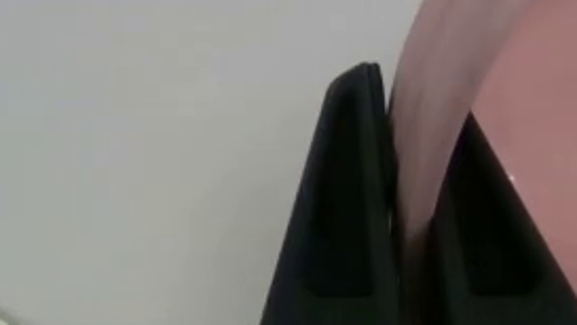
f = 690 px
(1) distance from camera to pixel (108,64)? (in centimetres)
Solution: It's roughly 39.9cm from the lens.
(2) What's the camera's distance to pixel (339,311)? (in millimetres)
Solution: Roughly 76mm.
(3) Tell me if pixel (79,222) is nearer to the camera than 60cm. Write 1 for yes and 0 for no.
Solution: 1
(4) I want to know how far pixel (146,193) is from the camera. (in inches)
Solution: 14.0in.
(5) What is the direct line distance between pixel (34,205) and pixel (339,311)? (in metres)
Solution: It's about 0.302m.
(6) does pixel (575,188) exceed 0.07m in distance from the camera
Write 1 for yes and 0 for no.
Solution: 1
